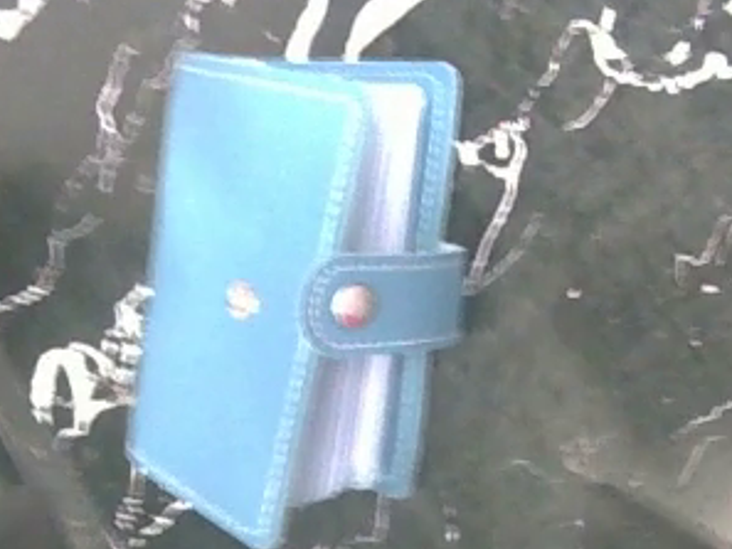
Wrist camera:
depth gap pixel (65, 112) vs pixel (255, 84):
0.084 meters
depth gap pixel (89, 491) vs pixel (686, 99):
0.103 meters
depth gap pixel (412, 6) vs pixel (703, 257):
0.036 meters
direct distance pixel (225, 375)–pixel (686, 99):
0.117 meters
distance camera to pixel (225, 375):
0.247 meters
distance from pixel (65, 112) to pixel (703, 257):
0.195 meters
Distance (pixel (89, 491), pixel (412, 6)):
0.177 meters
